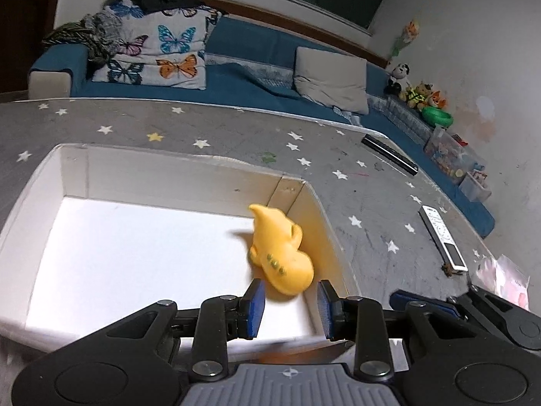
The estimate for the length of the yellow chick plush @ <288, 268> is 94 mm.
For the yellow chick plush @ <288, 268> versus the white remote, closer to the camera is the yellow chick plush.
The breadth of the yellow chick plush @ <288, 268> is about 56 mm.
A string stretched from the yellow chick plush @ <288, 268> to the white remote @ <455, 264> would measure 337 mm.
